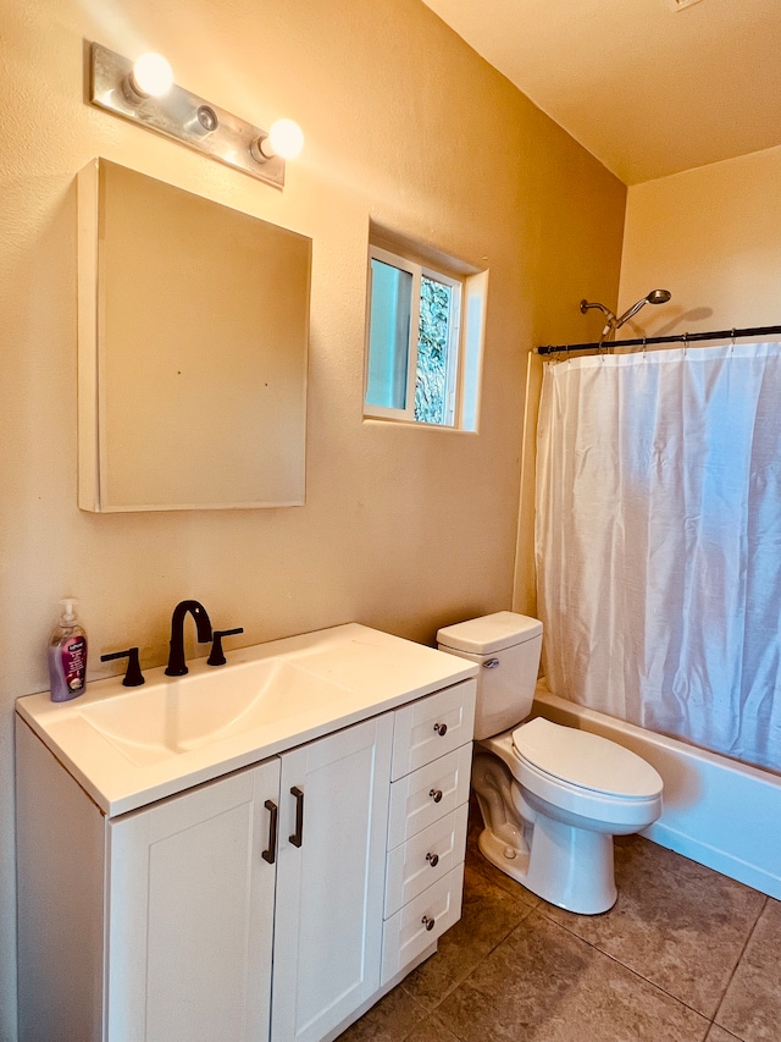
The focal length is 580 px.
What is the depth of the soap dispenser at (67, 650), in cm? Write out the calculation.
Endpoints: (67, 598), (67, 700)
True size ≈ 20.3 cm
Size in pixels = 700 - 598 = 102 px
Distance from the camera = focal length × true size / size in pixels = 580 × 20.3 / 102 = 115.4 cm
